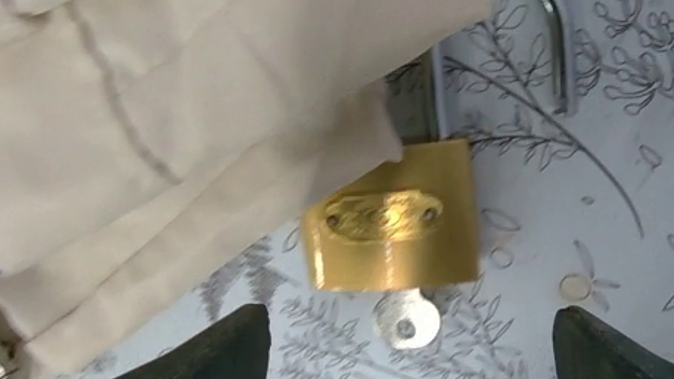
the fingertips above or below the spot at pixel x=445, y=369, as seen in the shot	above
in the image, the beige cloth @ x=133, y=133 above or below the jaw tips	above
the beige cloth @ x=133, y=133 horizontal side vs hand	left
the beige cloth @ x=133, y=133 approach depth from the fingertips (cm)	3
